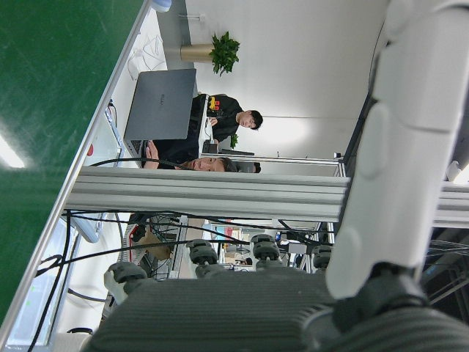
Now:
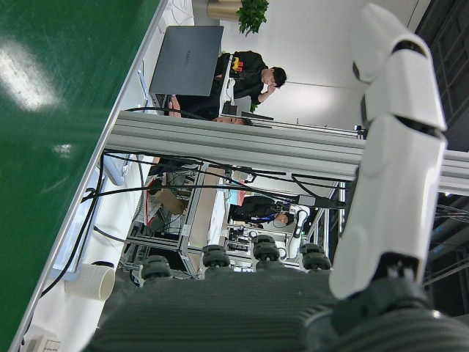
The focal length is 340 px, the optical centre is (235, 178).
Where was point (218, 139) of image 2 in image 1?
[195, 189]
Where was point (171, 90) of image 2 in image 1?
[147, 135]
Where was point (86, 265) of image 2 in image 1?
[60, 335]
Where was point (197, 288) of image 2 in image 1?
on the gripper
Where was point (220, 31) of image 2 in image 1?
[193, 74]
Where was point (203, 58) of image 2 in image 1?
[177, 101]
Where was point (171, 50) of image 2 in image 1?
[144, 95]
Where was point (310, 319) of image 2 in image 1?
on the gripper
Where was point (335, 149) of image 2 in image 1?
[323, 190]
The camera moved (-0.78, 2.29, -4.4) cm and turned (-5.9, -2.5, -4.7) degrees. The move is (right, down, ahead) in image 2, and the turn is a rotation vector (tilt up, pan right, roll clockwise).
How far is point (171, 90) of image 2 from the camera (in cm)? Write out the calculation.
Match in image 1: (147, 135)
Lens distortion: small
Without the rotation = (147, 135) rotated by (5.9, 2.5, 4.7) degrees = (166, 93)
Disparity in x = 166 - 171 = -5 px, too small to triangulate
Depth by eye: about 119.4 cm
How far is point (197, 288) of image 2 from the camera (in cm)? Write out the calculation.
Match in image 1: it moves with the camera, so can't triangulate
Depth by eye: about 9.9 cm
